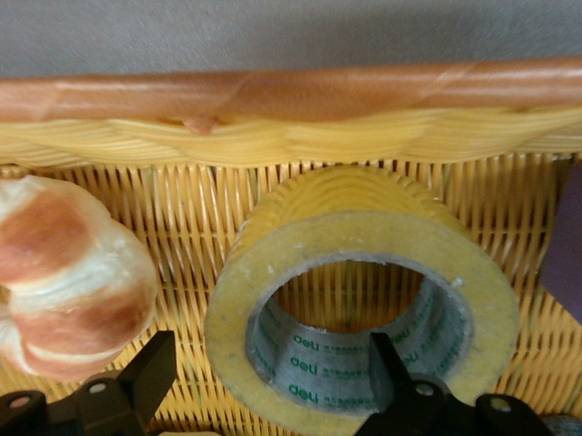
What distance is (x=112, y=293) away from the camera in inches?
5.23

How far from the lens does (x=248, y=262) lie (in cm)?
11.6

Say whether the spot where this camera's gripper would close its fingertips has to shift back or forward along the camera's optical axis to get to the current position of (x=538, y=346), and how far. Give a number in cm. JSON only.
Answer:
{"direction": "forward", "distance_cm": 2.2}

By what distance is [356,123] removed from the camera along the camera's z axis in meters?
0.095

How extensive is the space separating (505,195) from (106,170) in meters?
0.176

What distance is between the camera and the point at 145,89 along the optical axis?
84 millimetres

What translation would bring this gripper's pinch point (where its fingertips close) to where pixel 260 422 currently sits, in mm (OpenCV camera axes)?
(-11, 65, 58)

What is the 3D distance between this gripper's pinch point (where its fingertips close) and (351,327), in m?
0.047

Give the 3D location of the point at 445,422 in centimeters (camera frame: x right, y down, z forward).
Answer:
(4.3, 5.7, 9.9)

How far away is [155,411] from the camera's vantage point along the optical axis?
131 mm

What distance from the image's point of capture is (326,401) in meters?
0.152

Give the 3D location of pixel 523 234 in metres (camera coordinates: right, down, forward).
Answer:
(0.104, 0.006, 0.159)

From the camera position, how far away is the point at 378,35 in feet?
0.438

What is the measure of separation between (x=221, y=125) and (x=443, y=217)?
80 mm

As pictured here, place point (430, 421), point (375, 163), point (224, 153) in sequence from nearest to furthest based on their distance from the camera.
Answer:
point (430, 421)
point (224, 153)
point (375, 163)

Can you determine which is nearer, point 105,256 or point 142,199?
point 105,256

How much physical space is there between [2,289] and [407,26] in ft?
0.635

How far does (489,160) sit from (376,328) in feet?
0.323

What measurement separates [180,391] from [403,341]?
13.7cm

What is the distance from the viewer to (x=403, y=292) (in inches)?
6.98

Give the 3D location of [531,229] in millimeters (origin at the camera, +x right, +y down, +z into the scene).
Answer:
(108, 3, 158)

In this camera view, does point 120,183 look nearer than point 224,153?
No

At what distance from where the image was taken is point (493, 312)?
120 millimetres

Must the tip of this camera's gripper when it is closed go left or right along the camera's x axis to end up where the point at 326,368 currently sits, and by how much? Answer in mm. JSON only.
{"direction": "right", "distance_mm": 26}

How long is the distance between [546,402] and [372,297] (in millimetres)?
125

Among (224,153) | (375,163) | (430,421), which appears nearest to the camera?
(430,421)

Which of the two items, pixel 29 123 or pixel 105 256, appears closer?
pixel 29 123
